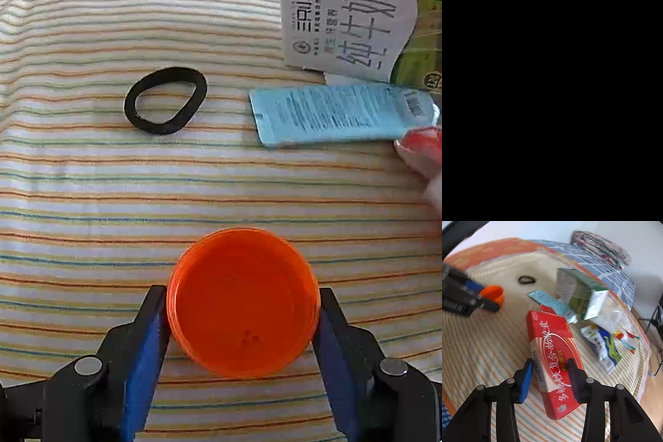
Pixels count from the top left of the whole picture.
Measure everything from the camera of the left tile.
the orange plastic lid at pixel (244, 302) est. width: 5 cm
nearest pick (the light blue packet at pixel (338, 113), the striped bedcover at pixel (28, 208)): the striped bedcover
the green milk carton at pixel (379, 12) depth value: 14 cm
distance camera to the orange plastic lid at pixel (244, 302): 11 cm
